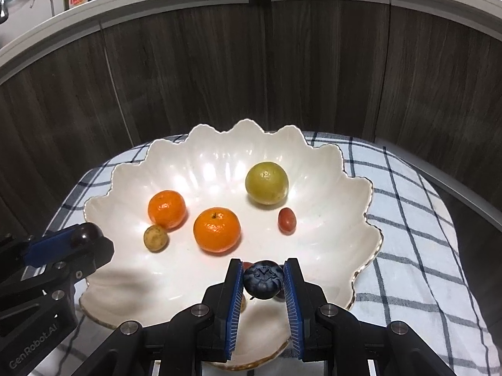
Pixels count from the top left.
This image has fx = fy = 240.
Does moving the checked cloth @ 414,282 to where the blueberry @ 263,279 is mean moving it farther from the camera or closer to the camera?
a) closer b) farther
a

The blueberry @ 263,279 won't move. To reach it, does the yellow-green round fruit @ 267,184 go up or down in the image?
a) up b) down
b

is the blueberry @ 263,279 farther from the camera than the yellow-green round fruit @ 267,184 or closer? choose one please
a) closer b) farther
a

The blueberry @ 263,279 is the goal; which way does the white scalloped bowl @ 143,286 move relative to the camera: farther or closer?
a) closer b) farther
a

